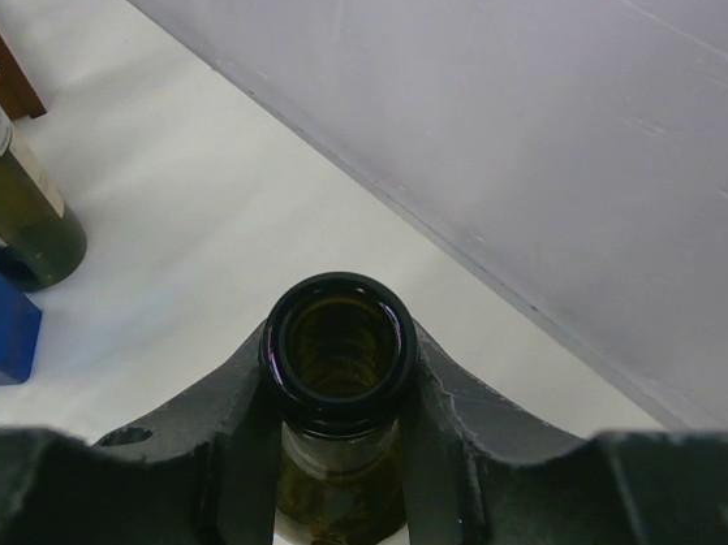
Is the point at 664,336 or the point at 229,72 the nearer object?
the point at 664,336

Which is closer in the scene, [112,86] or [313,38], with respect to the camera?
[313,38]

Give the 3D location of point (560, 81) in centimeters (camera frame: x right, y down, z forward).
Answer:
(10.7, -10.4, 30.7)

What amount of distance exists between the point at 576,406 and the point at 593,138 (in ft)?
0.641

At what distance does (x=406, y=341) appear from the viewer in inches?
4.36

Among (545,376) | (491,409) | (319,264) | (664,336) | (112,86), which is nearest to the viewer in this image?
(491,409)

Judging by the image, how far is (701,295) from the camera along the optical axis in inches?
13.22

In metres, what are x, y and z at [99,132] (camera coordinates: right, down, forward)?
(-0.239, -0.127, 0.499)

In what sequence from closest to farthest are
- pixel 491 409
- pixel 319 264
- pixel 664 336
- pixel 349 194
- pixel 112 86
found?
1. pixel 491 409
2. pixel 664 336
3. pixel 319 264
4. pixel 349 194
5. pixel 112 86

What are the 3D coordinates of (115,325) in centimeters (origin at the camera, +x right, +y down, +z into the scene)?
(-18.6, 4.0, 41.5)

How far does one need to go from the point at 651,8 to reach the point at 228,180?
0.340 m

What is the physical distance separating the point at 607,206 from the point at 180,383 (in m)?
0.307

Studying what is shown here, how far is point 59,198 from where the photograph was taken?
0.393 meters

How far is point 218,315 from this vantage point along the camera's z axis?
42.4cm

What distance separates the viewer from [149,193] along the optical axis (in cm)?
47.2

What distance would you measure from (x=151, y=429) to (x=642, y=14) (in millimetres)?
274

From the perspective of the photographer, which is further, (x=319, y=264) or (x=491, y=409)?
(x=319, y=264)

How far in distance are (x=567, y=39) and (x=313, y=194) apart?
0.248 metres

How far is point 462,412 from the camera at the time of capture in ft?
0.276

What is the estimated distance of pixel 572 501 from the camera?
0.036m

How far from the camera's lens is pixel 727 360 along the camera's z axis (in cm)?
35.4

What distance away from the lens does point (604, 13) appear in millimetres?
267

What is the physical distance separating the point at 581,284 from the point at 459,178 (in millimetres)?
116
